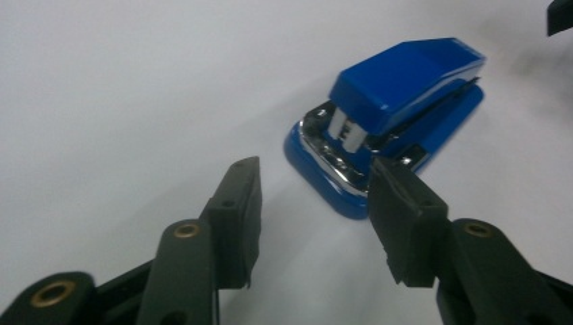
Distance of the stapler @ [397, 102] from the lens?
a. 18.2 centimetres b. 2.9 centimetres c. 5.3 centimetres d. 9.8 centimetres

d

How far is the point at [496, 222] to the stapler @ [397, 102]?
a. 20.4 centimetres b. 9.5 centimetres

b

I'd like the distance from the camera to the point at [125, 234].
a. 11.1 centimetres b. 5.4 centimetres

a

